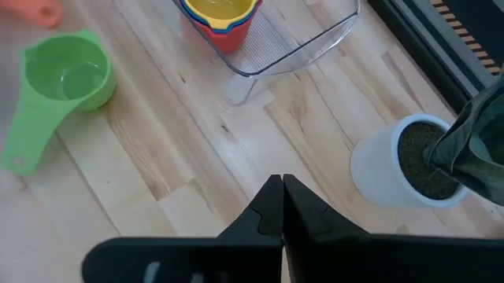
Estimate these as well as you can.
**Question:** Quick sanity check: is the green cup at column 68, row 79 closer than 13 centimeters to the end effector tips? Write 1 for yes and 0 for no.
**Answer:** 0

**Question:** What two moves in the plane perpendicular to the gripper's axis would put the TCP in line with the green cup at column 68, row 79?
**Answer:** left: 20.8 centimeters, up: 2.6 centimeters

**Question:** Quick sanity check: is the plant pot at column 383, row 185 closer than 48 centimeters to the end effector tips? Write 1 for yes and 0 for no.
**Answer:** 1

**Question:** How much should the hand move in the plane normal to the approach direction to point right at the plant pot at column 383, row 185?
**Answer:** right: 12.3 centimeters, down: 7.9 centimeters

